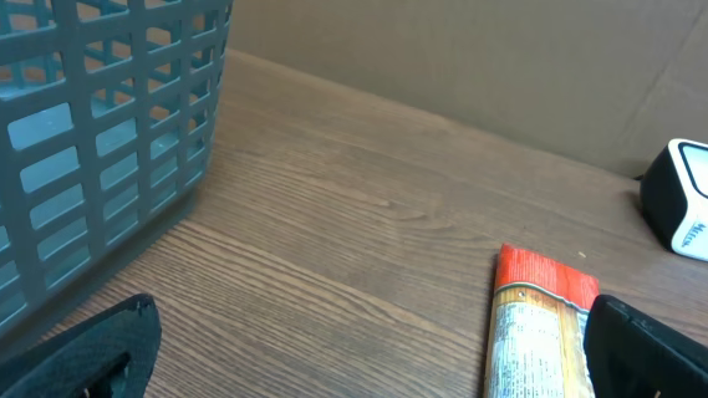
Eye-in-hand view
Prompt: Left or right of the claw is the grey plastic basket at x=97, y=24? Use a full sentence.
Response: Relative to my fingers, the grey plastic basket at x=97, y=24 is on my left.

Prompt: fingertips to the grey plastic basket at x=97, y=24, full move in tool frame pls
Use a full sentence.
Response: In the end effector's own frame, reaching the grey plastic basket at x=97, y=24 takes a move of 11.3 cm left, 5.5 cm up and 11.0 cm forward.

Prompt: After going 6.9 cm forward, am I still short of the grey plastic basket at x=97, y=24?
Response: Yes

